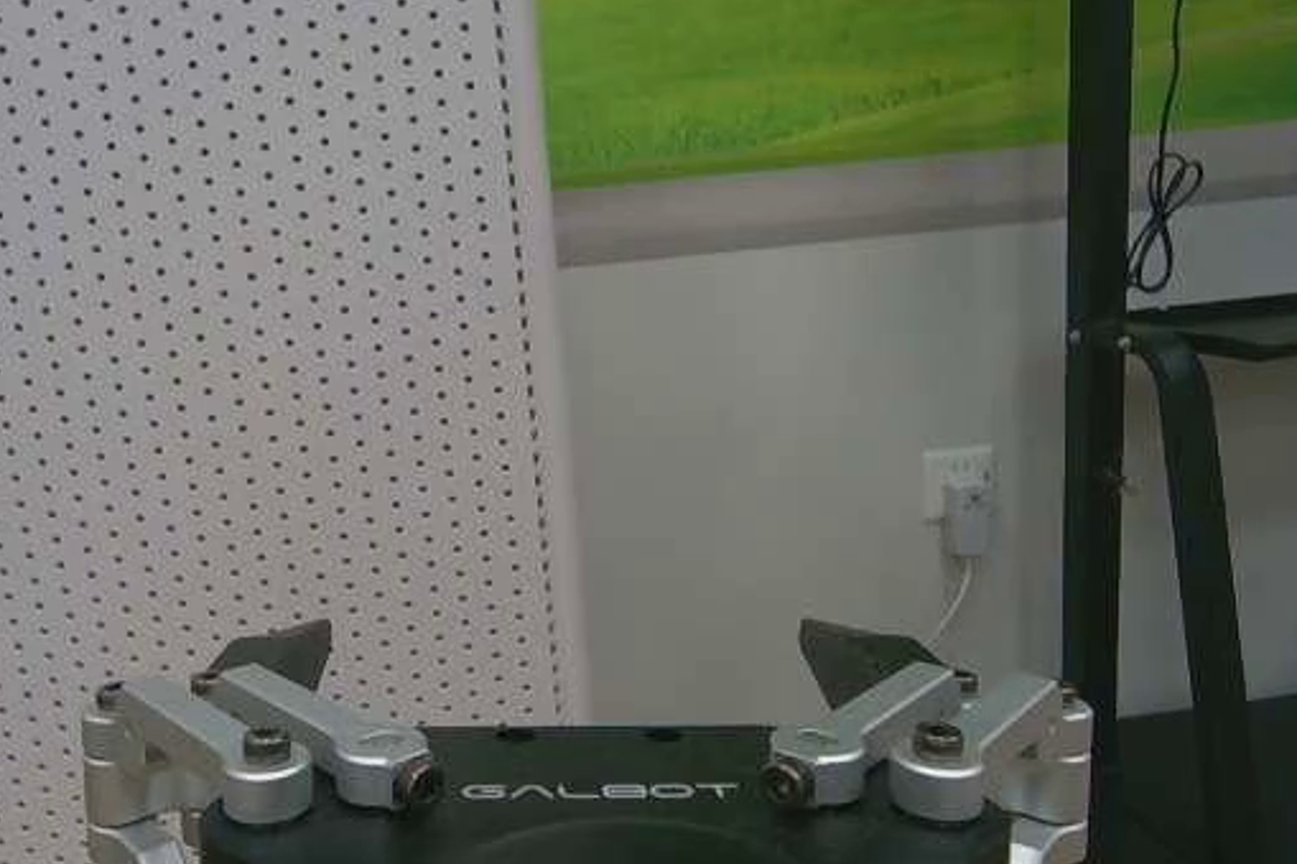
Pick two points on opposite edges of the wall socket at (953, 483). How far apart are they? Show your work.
Real span ≈ 8.2 cm
Edge pixels: (925, 486), (994, 479)
Apparent span = √((994 − 925)² + (486 − 479)²) = 69 px
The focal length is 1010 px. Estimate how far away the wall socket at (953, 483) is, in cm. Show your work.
Distance from the camera = focal length × real span ÷ apparent span = 1010 × 8.2 ÷ 69 = 120.0 cm
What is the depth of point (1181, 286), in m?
1.171
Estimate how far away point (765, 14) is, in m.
1.089
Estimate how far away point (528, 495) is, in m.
0.623
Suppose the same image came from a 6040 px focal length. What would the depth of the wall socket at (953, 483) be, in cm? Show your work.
Distance from the camera = focal length × real span ÷ apparent span = 6040 × 8.2 ÷ 69 = 717.8 cm
